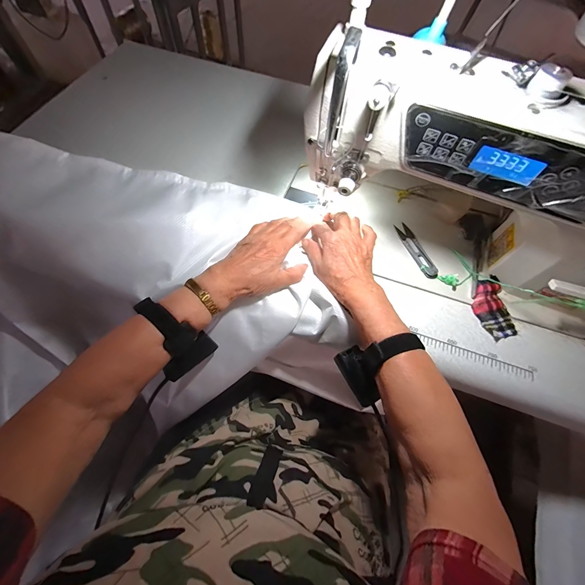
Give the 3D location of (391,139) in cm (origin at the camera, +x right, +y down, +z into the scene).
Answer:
(9.7, -15.1, 29.0)

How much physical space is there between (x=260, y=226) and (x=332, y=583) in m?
0.39

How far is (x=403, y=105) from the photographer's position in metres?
0.26

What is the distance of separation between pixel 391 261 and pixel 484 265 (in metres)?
0.13

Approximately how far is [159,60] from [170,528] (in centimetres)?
80.9

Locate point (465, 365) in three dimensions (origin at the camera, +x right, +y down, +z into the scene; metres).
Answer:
(0.213, 0.090, 0.363)

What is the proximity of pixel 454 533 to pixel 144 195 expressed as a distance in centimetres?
46.4

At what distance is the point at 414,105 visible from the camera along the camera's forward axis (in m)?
0.26

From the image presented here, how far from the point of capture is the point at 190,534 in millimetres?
251

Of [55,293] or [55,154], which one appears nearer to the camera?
[55,154]

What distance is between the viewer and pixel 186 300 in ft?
1.09

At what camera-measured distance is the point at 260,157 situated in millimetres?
518

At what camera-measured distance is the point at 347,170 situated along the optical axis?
1.085 feet

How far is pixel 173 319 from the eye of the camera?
32.6 centimetres

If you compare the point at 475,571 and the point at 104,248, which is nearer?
the point at 475,571

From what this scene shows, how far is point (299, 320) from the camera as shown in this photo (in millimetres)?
388

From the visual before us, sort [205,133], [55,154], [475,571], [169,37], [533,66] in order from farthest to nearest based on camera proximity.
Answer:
[169,37] → [205,133] → [55,154] → [533,66] → [475,571]

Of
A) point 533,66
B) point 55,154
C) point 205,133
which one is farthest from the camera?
point 205,133

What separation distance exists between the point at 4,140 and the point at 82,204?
0.12 meters

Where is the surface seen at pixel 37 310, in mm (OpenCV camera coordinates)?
(-413, 28, 475)

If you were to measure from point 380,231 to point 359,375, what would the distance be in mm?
222

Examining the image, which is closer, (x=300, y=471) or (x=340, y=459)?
(x=300, y=471)

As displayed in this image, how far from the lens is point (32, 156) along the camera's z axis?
1.188ft
